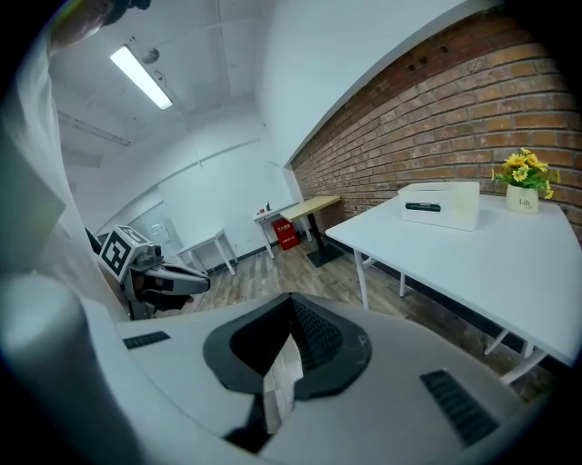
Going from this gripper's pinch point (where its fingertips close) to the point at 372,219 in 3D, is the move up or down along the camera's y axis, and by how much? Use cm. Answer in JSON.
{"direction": "up", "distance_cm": 10.1}

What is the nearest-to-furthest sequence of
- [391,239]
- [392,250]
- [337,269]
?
[392,250]
[391,239]
[337,269]

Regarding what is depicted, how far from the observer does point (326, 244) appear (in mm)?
2085

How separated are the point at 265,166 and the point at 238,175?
53.3 centimetres

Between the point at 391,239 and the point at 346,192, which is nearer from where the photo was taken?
the point at 391,239

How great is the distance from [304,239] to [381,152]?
1.959 metres

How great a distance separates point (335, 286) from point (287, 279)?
609 mm

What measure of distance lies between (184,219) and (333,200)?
8.743 ft

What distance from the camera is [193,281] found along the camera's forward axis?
181mm

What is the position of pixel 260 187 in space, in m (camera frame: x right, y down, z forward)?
(-0.586, -0.815, 2.475)

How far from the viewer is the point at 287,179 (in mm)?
2504

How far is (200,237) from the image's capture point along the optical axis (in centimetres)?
240.7

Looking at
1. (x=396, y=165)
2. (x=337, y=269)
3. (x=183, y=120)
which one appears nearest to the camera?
(x=396, y=165)

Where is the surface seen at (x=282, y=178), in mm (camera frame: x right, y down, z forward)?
(-183, -1008, 2533)

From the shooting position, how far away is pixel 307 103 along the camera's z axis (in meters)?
0.916

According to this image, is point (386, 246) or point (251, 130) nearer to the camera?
point (386, 246)

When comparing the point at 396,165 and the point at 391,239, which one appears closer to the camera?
the point at 391,239

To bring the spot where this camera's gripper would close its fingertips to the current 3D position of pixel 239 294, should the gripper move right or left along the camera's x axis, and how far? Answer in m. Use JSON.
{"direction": "left", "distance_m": 0.674}

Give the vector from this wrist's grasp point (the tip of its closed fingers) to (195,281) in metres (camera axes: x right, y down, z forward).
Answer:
(-0.144, 0.025, 0.076)

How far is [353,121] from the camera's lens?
0.786m

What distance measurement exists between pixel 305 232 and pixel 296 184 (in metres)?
0.945

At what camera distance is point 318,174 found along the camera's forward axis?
5.316 ft

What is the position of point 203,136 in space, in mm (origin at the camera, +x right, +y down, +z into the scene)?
(-1658, -1771, 2017)

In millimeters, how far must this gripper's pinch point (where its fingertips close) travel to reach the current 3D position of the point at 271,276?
1805

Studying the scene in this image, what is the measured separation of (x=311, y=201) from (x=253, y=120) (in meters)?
2.033

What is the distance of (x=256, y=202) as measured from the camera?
98.85 inches

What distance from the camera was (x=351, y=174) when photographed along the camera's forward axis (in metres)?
1.090
